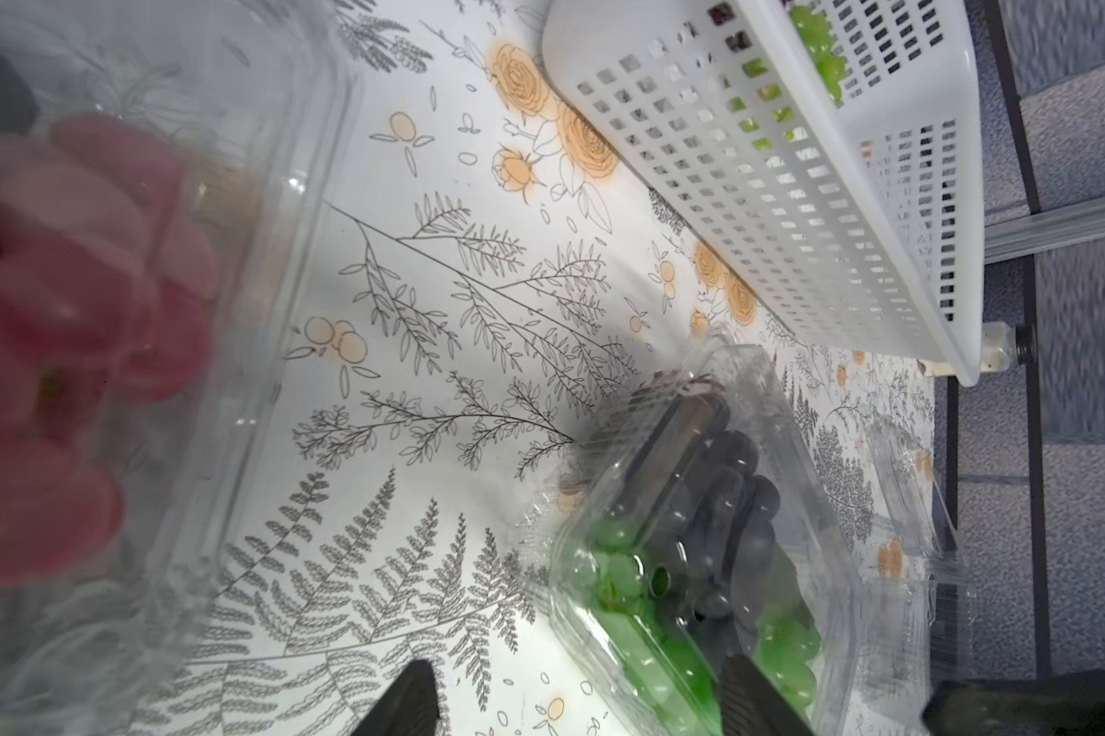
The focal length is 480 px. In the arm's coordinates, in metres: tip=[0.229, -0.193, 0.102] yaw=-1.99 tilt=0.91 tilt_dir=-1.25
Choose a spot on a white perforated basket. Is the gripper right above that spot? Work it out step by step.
White perforated basket: at (830, 199)
Spot straight below the gripper: (572, 677)
Gap right in the image ≈ 0.132 m
Gap up in the image ≈ 0.134 m
Image right, in the arm's axes = (cos(yaw), sin(yaw)) = (cos(-1.99), sin(-1.99)) = (-0.407, -0.913)
Image up, in the arm's axes = (-sin(yaw), cos(yaw)) = (0.913, -0.407)
Move = gap right * image right + gap up * image up = 0.132 * (-0.407, -0.913) + 0.134 * (0.913, -0.407) = (0.069, -0.175) m
New position = tip + move = (0.229, -0.193) + (0.069, -0.175) = (0.298, -0.368) m
Distance to move = sqrt(0.069^2 + (-0.175)^2) = 0.188 m
Lined up (within 0.02 m)? 0.188 >= 0.02, so no
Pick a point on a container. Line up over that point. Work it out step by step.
Container: at (114, 124)
Spot straight below the gripper: (572, 677)
Gap right in the image ≈ -0.073 m
Gap up in the image ≈ 0.108 m
Image right, in the arm's axes = (cos(yaw), sin(yaw)) = (cos(-1.99), sin(-1.99)) = (-0.407, -0.913)
Image up, in the arm's axes = (-sin(yaw), cos(yaw)) = (0.913, -0.407)
Move = gap right * image right + gap up * image up = -0.073 * (-0.407, -0.913) + 0.108 * (0.913, -0.407) = (0.128, 0.023) m
New position = tip + move = (0.229, -0.193) + (0.128, 0.023) = (0.357, -0.170) m
Distance to move = sqrt(0.128^2 + 0.023^2) = 0.130 m
Lined up to begin with (within 0.02 m)? 0.130 >= 0.02, so no
